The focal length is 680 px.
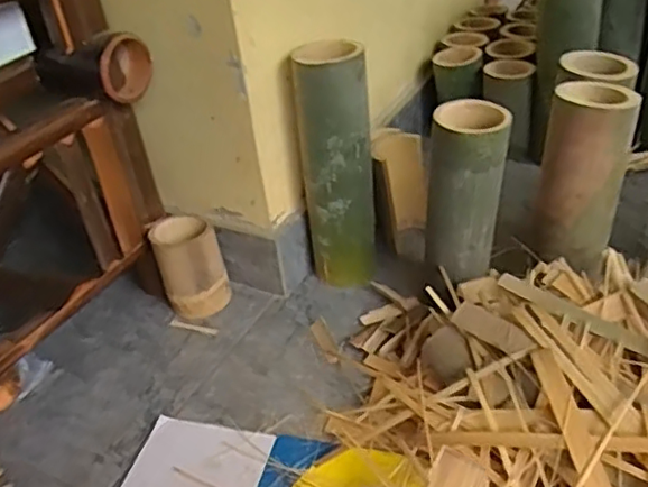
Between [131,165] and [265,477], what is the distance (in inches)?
17.17

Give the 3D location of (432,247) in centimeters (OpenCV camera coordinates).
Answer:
(13.5, 0.5, 84.9)

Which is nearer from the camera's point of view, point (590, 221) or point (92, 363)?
point (590, 221)

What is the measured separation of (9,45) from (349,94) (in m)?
0.397

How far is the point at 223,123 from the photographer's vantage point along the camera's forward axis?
2.840 ft

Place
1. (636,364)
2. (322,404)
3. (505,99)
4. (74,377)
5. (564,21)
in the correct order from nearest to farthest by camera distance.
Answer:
(636,364) < (322,404) < (74,377) < (564,21) < (505,99)

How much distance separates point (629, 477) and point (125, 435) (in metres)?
0.537

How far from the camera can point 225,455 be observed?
745 mm

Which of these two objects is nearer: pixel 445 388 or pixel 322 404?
pixel 445 388

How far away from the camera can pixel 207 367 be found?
87.5cm

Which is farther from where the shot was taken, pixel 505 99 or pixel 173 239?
pixel 505 99

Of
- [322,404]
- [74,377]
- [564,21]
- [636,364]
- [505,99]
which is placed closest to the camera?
[636,364]

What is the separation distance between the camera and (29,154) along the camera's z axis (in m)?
0.747

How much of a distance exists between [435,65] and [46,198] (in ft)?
2.386

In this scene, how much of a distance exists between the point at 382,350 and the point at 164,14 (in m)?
0.486

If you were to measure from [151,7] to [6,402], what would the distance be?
516 millimetres

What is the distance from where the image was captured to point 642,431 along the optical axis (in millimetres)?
603

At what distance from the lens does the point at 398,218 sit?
3.375ft

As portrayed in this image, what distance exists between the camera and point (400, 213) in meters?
1.027

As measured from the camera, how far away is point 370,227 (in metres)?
0.947

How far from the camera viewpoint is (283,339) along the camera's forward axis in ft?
2.950

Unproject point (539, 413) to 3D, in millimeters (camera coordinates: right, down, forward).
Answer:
(205, 161, 644)

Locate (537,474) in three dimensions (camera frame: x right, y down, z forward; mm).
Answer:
(197, 212, 626)
